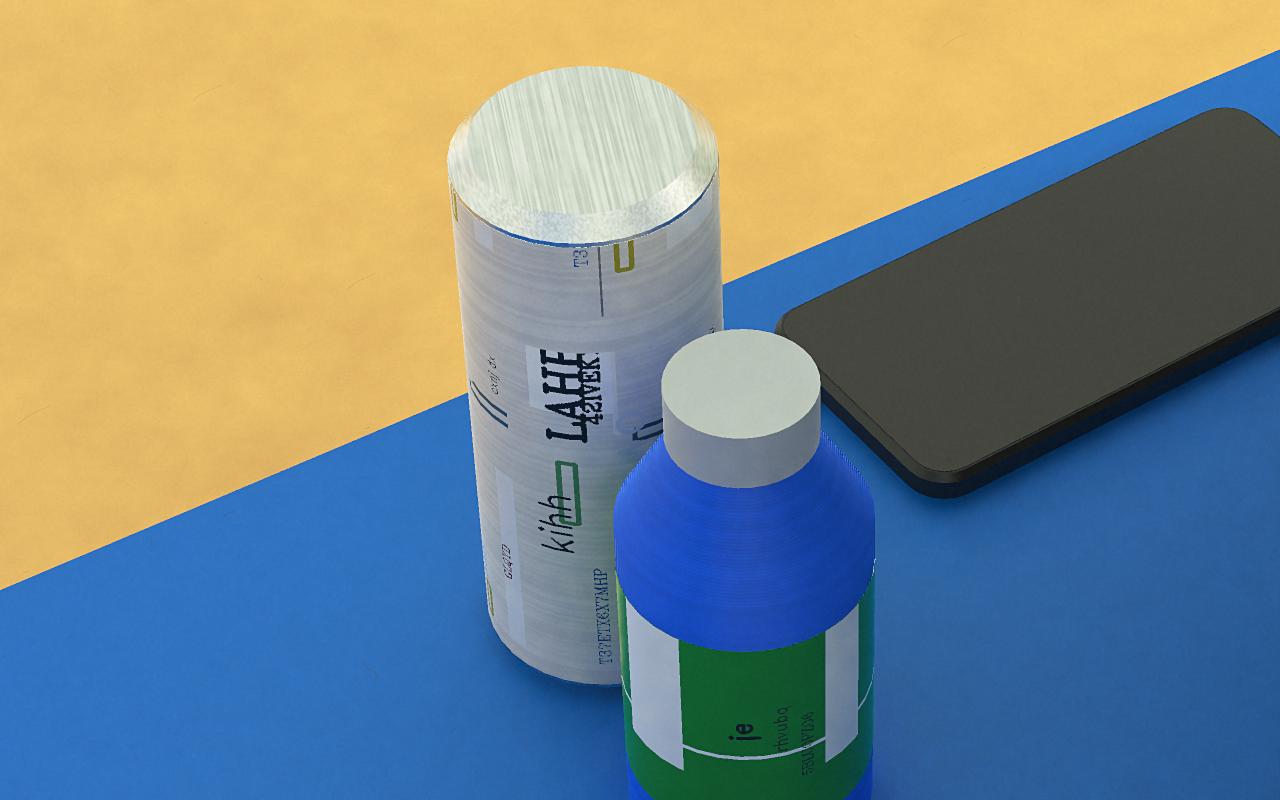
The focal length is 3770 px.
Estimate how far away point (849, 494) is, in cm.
72.5
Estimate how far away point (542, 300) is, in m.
0.73
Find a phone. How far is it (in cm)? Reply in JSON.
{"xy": [1057, 307], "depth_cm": 88.1}
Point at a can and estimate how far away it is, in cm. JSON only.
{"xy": [575, 332], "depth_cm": 73.5}
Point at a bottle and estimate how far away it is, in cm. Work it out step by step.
Pixel: (746, 586)
Edges: (615, 564), (874, 564)
Span in pixels = 874 - 615 = 259 px
True span ≈ 5.0 cm
Distance from the camera = focal length · true span / span in pixels = 3770 · 5.0 / 259 = 72.8 cm
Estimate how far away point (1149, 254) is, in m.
0.89
